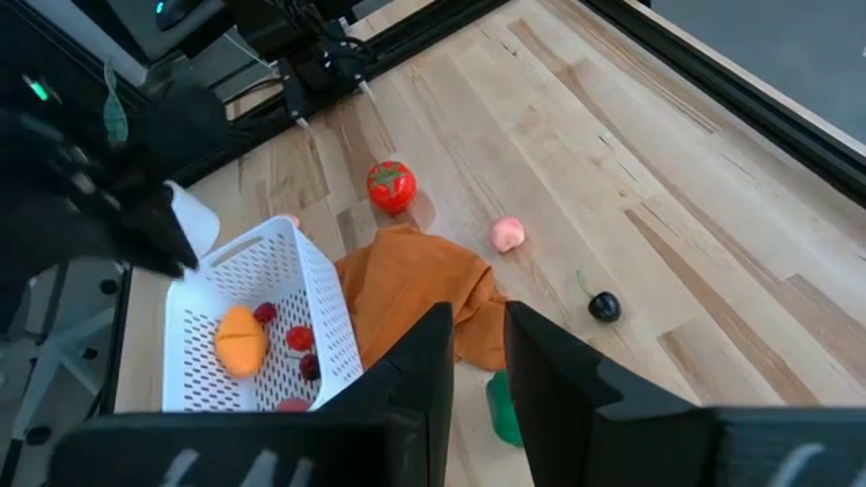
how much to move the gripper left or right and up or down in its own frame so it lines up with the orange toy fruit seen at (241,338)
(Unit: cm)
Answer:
20.7 cm left, 18.1 cm down
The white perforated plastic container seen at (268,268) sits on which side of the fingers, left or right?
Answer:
left
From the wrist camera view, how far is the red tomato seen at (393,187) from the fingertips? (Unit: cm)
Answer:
approx. 36.9 cm
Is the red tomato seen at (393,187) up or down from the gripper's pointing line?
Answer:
down
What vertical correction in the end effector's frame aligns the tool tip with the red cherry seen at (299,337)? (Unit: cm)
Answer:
17.5 cm down
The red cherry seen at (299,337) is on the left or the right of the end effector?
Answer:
left
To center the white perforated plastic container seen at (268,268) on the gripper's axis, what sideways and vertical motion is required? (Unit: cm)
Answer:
19.2 cm left, 12.9 cm down
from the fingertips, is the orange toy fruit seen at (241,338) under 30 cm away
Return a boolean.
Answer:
false
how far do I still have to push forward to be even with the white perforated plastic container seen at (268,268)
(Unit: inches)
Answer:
approx. 12.6 in
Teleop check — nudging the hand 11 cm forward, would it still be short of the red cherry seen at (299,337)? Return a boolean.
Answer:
true
